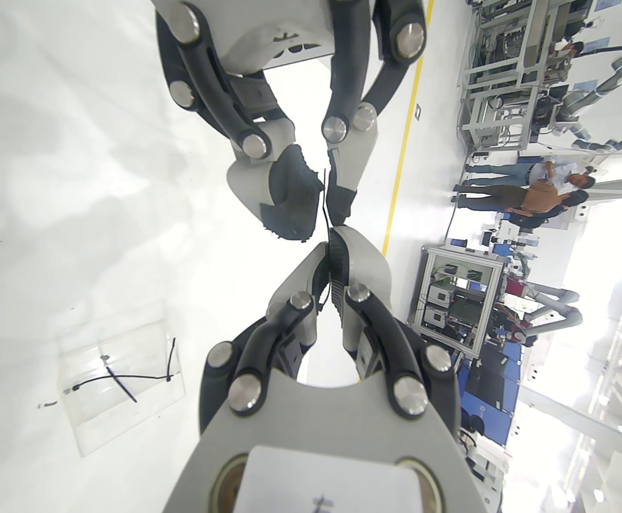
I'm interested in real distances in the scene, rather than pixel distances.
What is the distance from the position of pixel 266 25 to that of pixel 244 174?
50 mm

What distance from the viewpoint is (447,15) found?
225.1 centimetres

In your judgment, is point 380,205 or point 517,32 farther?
point 517,32

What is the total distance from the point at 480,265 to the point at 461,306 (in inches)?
25.92

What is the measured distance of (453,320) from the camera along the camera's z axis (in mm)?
3051

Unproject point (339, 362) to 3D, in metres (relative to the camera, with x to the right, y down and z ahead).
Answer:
(0.091, 1.154, 2.038)

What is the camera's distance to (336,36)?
0.067 meters

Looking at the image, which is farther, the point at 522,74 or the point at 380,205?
the point at 522,74

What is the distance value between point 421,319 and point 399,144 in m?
2.465

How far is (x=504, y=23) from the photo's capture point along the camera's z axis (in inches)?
114.32

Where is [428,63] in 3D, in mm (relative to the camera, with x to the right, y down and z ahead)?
(983, -1758, 2161)

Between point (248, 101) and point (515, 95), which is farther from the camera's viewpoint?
point (515, 95)

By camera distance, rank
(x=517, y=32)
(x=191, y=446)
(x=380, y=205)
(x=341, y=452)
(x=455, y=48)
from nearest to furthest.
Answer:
(x=341, y=452)
(x=191, y=446)
(x=380, y=205)
(x=455, y=48)
(x=517, y=32)

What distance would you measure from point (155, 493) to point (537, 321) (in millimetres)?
3993

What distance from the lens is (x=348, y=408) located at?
5.5 cm

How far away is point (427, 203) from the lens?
9.822 ft

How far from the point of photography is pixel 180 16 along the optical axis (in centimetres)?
6.3

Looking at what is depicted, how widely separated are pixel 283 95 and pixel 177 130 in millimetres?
178

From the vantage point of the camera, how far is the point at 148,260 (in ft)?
0.860

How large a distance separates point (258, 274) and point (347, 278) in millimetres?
323

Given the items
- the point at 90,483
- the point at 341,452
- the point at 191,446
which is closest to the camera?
the point at 341,452

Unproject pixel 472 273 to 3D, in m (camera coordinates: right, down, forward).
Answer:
(1.874, 0.437, 2.842)

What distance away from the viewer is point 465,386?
2.666 metres
